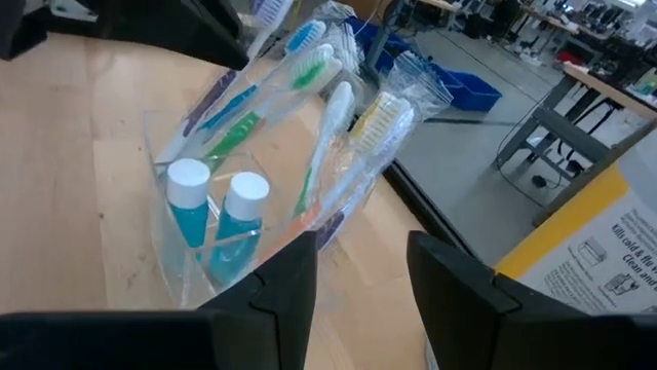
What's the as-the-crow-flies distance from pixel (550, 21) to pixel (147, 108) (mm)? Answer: 5789 mm.
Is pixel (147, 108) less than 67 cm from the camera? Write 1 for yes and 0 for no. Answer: 1
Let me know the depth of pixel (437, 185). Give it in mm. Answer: 2059 mm.
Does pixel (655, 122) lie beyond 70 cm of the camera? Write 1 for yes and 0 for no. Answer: 1
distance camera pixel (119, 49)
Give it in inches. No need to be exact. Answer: 17 in.
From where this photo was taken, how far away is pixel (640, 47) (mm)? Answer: 2075 mm.
